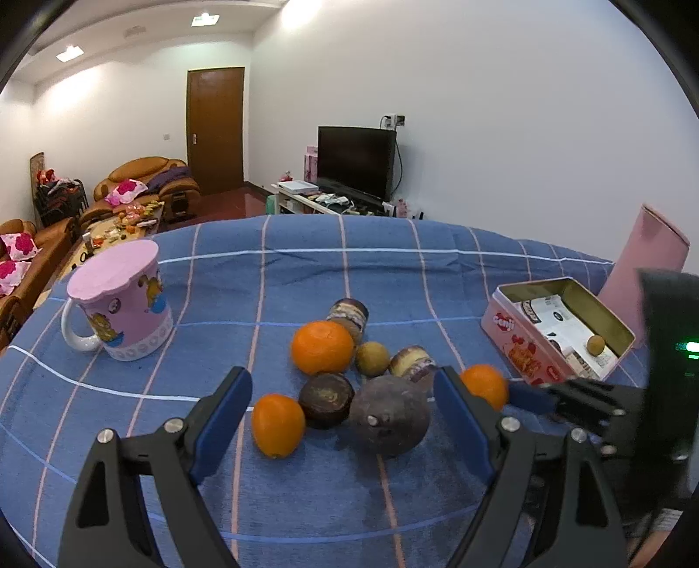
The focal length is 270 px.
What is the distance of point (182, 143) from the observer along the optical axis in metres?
2.881

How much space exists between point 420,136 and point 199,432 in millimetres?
1653

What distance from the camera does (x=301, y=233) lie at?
29.7cm

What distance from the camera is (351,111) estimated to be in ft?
5.417

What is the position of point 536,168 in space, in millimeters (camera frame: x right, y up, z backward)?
(863, 578, -848)

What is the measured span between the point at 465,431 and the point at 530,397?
0.346 ft

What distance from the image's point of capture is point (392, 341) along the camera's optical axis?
0.788 ft

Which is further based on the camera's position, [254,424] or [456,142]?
[456,142]

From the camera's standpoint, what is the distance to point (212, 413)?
0.074 meters

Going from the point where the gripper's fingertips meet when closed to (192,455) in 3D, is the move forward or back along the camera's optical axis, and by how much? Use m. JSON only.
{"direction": "back", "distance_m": 0.073}

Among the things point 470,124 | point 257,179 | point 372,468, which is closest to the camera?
point 372,468

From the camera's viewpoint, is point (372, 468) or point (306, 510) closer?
point (306, 510)

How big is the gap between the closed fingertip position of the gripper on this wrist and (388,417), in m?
0.037

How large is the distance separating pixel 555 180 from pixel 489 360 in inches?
44.21

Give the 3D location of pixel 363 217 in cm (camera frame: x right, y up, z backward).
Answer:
(2.7, 10.1, -32.2)

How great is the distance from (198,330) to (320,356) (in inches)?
5.14

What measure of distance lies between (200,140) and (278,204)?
7.494 feet

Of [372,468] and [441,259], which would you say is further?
[441,259]

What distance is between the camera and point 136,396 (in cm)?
15.8

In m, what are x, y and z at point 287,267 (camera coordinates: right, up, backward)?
(-0.059, 0.034, -0.286)

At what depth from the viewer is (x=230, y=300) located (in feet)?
0.870

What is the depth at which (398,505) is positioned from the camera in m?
0.121

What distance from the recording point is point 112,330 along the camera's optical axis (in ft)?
0.538

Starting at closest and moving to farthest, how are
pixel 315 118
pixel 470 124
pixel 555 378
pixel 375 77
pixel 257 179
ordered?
1. pixel 555 378
2. pixel 470 124
3. pixel 375 77
4. pixel 315 118
5. pixel 257 179

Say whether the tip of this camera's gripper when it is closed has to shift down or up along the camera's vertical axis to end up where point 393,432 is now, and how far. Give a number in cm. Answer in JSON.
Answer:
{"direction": "down", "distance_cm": 3.7}

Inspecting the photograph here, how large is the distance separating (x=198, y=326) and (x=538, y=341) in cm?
31.7

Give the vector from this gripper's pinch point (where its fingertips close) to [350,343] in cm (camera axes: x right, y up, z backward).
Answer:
(0.7, 0.1, -7.2)
